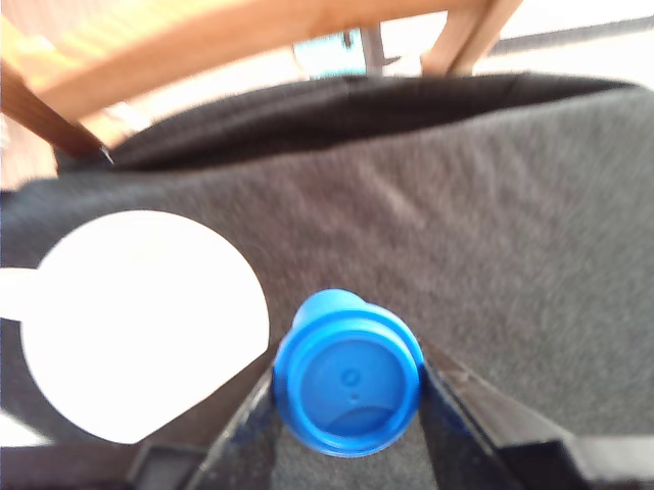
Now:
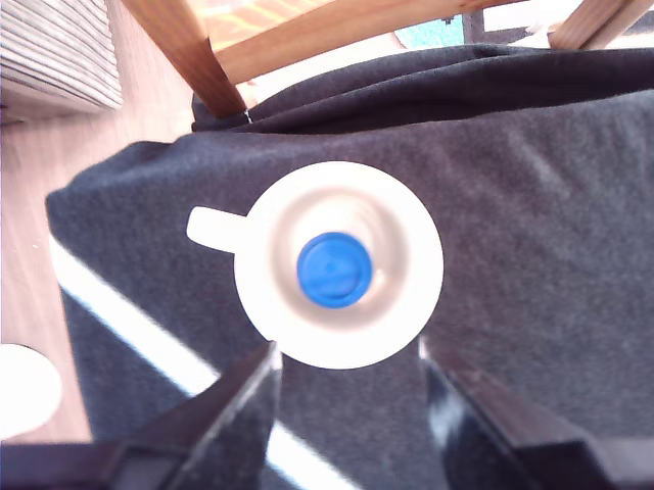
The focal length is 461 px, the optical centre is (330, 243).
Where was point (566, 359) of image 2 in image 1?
hidden
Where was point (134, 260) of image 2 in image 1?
out of view
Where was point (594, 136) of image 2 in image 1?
[443, 165]
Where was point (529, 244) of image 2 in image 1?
[390, 277]
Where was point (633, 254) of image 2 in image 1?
[491, 280]
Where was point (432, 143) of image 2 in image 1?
[283, 179]
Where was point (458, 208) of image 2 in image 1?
[316, 245]
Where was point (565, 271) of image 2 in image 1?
[428, 301]
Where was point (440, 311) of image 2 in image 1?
hidden
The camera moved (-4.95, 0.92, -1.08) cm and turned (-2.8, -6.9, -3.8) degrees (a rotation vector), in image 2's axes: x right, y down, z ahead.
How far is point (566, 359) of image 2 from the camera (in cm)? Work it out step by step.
Match in image 1: hidden, so can't triangulate
Depth ≈ 27.0 cm
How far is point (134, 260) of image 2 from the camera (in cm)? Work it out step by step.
Match in image 1: out of view, so can't triangulate
Depth ≈ 25.9 cm
